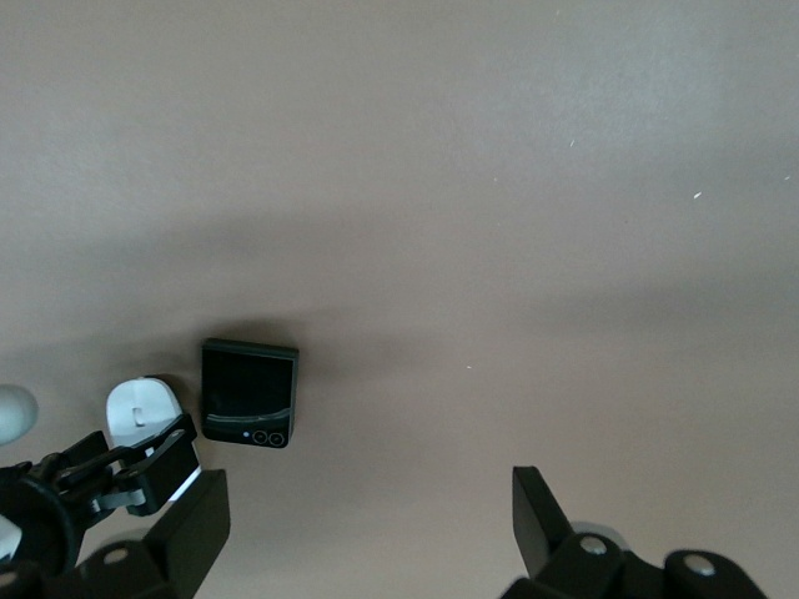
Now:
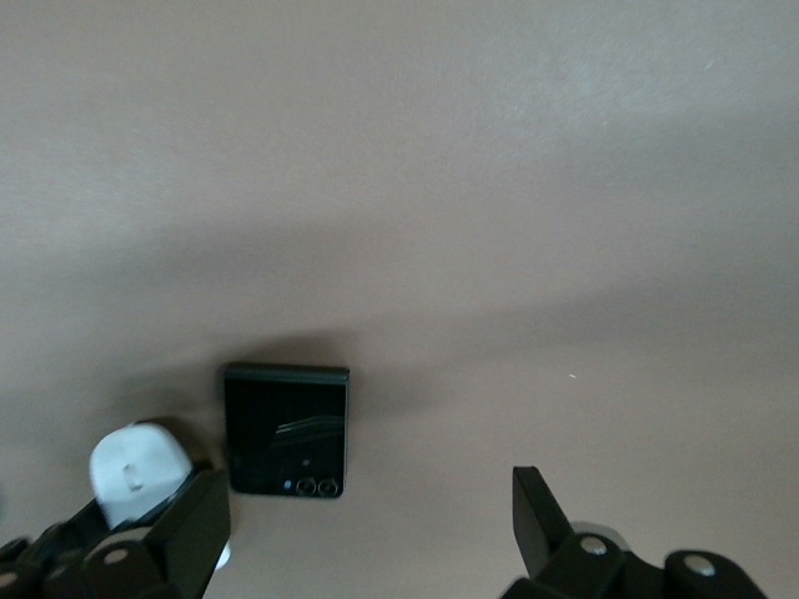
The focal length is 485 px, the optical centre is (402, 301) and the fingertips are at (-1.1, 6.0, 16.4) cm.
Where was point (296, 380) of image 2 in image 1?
[257, 355]
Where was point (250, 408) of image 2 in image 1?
[223, 374]
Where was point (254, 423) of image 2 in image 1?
[223, 386]
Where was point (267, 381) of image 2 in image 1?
[236, 354]
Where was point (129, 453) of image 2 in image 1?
[137, 399]
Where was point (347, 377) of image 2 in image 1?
[297, 354]
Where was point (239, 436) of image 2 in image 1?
[211, 395]
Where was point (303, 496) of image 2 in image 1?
[257, 444]
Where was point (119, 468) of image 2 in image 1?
[128, 410]
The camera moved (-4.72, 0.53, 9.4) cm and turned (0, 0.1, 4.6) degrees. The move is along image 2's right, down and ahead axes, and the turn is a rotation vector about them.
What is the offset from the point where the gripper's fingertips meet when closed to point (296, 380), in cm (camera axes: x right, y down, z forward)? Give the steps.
Same point in image 1: (257, 355)
Lens distortion: small
Without the rotation = (257, 355) rotated by (0, -0.1, -4.6) degrees = (261, 367)
Parallax in x = 261 - 296 = -35 px
Pixels from centre = 261 - 402 = -141 px
Depth = (focal length * move right - pixels from centre * move ahead) / parallax = (485 * (-4.72) - (-141) * 9.4) / (-35) = (-2289.2 - (-1325.4)) / (-35) = -963.8 / (-35) = 27.5 cm
Right of the camera = (x - centre x) * depth / focal length = (296 - 402) * 27.5 / 485 = -6.0 cm
Down from the camera = (y - centre y) * depth / focal length = (380 - 301) * 27.5 / 485 = 4.5 cm
Offset = (right, down, depth) - fingertips = (-6.0, 4.5, 27.5) - (-1.1, 6.0, 16.4) = (-4.9, -1.5, 11.1) cm
Would the fingertips close on that exact spot? no
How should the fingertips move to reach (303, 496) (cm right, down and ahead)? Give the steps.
Same point in image 1: (257, 444)
Lens distortion: small
Without the rotation = (257, 444) rotated by (0, -0.1, -4.6) degrees = (268, 455)
Parallax in y = 455 - 496 = -41 px
Pixels from centre = 455 - 301 = 154 px
Depth = (focal length * move down - pixels from centre * move ahead) / parallax = (485 * 0.53 - 154 * 9.4) / (-41) = (257.05 - 1447.6) / (-41) = -1190.55 / (-41) = 29.0 cm
Right of the camera = (x - centre x) * depth / focal length = (303 - 402) * 29.0 / 485 = -5.9 cm
Down from the camera = (y - centre y) * depth / focal length = (496 - 301) * 29.0 / 485 = 11.7 cm
Offset = (right, down, depth) - fingertips = (-5.9, 11.7, 29.0) - (-1.1, 6.0, 16.4) = (-4.8, 5.7, 12.6) cm
Would the fingertips close on that exact spot? no
